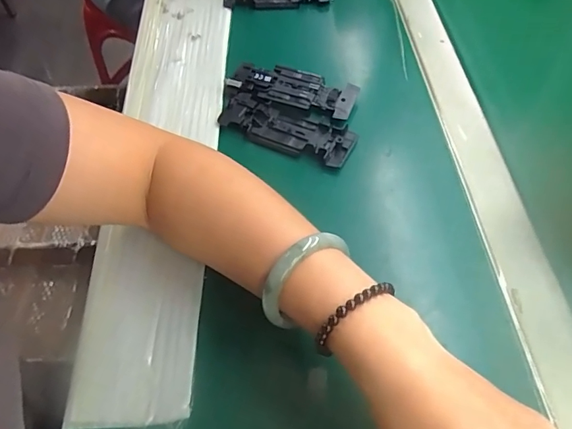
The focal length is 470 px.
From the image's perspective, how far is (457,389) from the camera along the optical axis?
222 mm

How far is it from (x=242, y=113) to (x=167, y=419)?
265mm

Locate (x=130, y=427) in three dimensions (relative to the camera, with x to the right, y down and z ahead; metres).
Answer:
(-0.097, 0.132, 0.295)

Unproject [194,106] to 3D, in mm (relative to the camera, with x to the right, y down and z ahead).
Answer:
(-89, -105, 452)

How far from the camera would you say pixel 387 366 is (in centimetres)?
22.5

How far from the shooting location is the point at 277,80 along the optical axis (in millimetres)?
451

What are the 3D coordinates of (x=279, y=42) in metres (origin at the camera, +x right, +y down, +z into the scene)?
(-0.007, -0.208, 0.559)

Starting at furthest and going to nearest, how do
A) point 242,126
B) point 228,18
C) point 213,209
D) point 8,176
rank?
1. point 228,18
2. point 242,126
3. point 213,209
4. point 8,176

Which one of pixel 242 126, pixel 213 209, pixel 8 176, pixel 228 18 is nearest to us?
pixel 8 176

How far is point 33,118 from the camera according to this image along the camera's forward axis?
264 mm

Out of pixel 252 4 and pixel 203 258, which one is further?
pixel 252 4

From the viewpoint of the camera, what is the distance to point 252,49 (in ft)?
1.862

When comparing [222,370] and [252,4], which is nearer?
[222,370]

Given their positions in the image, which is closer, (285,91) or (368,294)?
(368,294)

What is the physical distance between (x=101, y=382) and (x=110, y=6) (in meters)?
0.910

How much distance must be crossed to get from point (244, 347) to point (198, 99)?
248 millimetres

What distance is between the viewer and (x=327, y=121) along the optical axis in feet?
1.396

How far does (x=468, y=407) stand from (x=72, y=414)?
0.236m

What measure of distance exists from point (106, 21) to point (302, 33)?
2.604 feet

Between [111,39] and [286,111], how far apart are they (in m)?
0.925

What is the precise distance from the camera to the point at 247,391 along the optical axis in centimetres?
31.9

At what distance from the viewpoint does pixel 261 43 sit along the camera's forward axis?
1.844 ft

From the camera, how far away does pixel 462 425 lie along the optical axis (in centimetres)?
20.6
